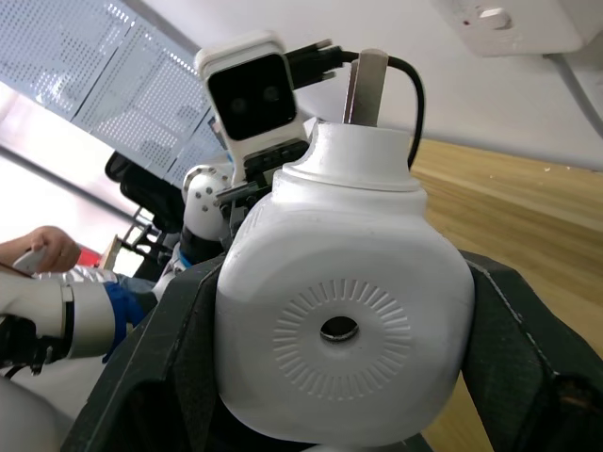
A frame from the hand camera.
**i need the depth for the spot at column 54, row 356**
The camera is 290 millimetres from the spot at column 54, row 356.

**Camera-to-spot at column 15, row 286 range?**
The spot at column 15, row 286 sits about 291 millimetres away.

**Estimate depth: the spot at column 498, row 272.**
About 78 millimetres from the camera.

**Which is closer to the camera if you compare the spot at column 540, row 316 and the spot at column 35, row 286?**
The spot at column 540, row 316.

**Please compute the straight-line distance between the spot at column 540, row 316 and the spot at column 389, row 430.**
roughly 43 millimetres

**how far the spot at column 498, row 272 from the spot at column 9, row 317**
It comes to 336 millimetres.

**depth check: the spot at column 9, row 317 vs the spot at column 389, row 430, which is farther**
Looks like the spot at column 9, row 317.

